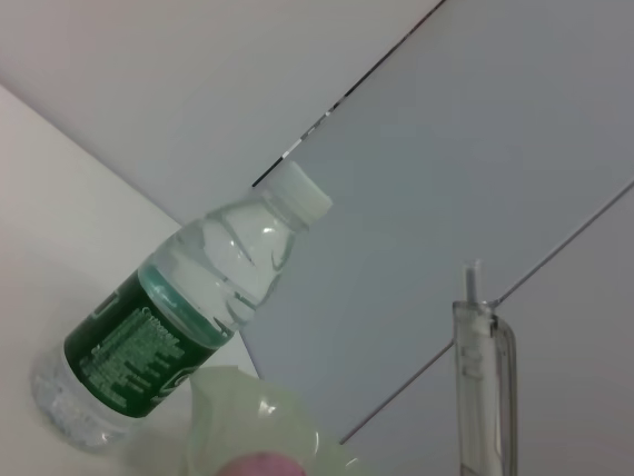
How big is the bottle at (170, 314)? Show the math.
Actual size ≈ 17.3 cm
Endpoints: (55, 424), (312, 182)
Size in the image = sqrt((312 - 55)^2 + (424 - 182)^2) = 353 px
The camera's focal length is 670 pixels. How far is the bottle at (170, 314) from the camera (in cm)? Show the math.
Distance = focal length * actual size / size in the image = 670 * 17.3 / 353 = 32.8 cm
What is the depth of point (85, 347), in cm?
33.2
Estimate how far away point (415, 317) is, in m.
0.566
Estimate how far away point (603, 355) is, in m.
0.448
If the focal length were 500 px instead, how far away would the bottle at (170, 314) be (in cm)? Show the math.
Distance = focal length * actual size / size in the image = 500 * 17.3 / 353 = 24.5 cm
